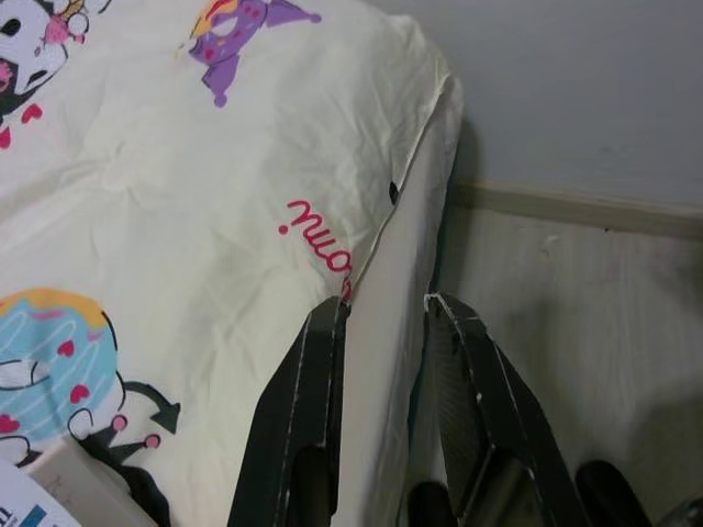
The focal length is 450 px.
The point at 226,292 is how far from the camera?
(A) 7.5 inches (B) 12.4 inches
(B) 12.4 inches
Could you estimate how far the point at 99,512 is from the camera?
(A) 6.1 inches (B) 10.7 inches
(B) 10.7 inches
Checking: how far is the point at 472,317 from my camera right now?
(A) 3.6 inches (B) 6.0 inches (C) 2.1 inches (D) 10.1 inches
(A) 3.6 inches
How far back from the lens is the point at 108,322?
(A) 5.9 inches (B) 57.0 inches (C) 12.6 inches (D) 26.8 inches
(C) 12.6 inches
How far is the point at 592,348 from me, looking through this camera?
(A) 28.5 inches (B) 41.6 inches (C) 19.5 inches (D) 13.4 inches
(A) 28.5 inches
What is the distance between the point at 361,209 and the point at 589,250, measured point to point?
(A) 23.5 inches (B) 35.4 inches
(A) 23.5 inches
